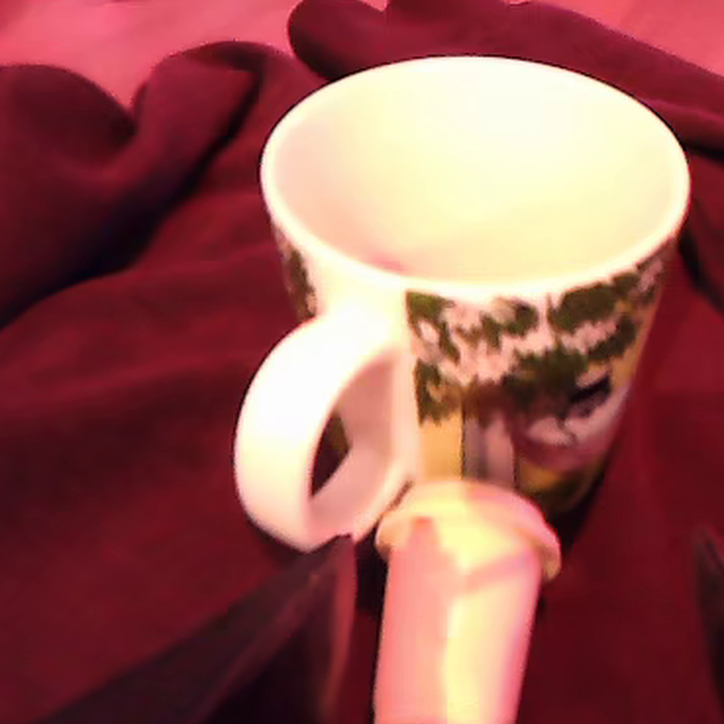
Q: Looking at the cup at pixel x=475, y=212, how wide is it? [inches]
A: 2.7 inches
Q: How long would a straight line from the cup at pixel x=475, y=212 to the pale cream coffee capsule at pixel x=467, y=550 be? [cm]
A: Estimated: 8.7 centimeters.
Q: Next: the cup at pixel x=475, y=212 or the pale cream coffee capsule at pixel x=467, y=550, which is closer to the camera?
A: Looks like the pale cream coffee capsule.
